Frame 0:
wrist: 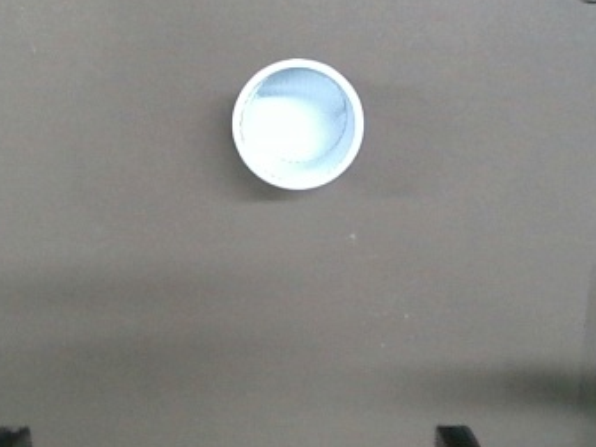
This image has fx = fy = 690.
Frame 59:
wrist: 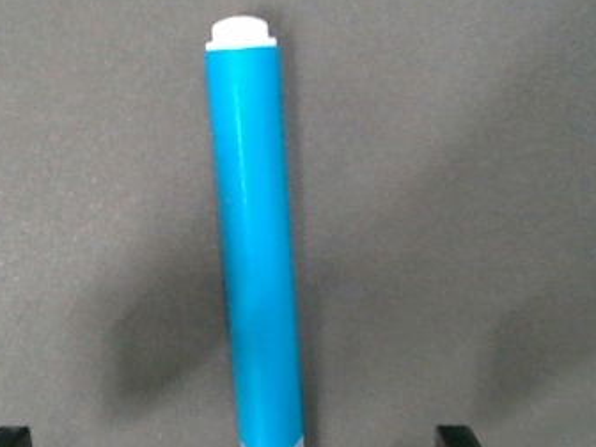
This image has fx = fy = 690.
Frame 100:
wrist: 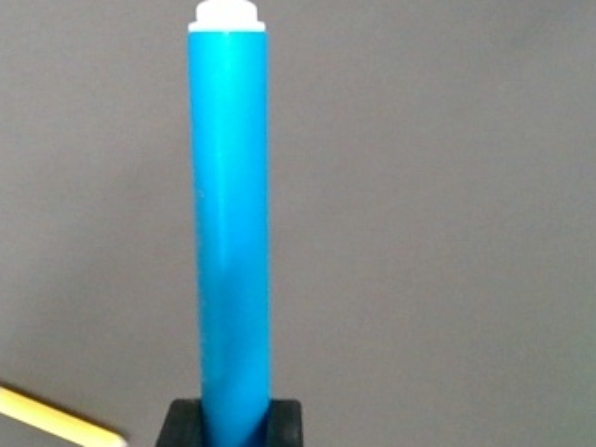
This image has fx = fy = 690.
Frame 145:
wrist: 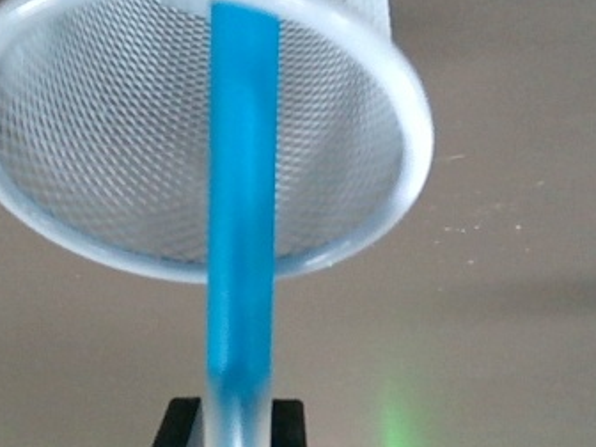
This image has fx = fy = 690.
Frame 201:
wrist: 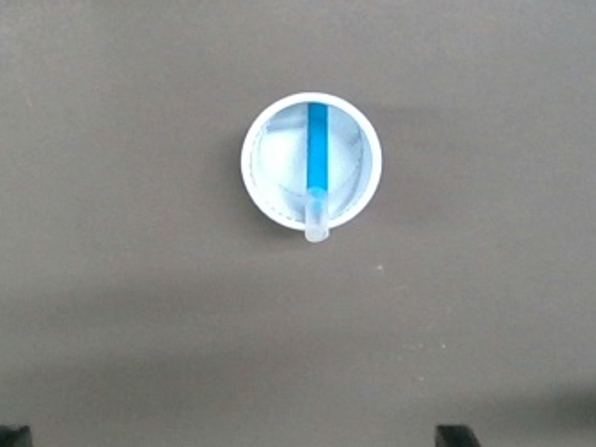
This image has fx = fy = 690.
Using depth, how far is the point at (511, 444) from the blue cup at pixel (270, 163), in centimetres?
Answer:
about 31.9 centimetres
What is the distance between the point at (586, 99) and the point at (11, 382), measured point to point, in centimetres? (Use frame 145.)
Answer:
about 40.1 centimetres
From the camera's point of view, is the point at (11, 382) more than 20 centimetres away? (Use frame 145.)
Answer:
yep
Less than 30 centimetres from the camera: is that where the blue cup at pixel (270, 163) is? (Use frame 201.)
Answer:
nope
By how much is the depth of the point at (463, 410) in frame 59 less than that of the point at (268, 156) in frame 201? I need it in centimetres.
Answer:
35.4 centimetres
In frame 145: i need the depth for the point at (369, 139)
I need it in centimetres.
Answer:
about 15.1 centimetres
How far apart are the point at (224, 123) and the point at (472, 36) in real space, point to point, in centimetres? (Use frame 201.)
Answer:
about 20.2 centimetres
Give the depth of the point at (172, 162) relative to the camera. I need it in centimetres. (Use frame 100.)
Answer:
about 42.8 centimetres
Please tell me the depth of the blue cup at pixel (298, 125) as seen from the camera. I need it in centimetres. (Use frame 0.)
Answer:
about 56.2 centimetres
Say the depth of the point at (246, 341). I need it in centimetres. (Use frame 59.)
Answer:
about 15.5 centimetres
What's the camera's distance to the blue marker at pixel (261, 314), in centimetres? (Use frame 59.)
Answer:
about 15.3 centimetres
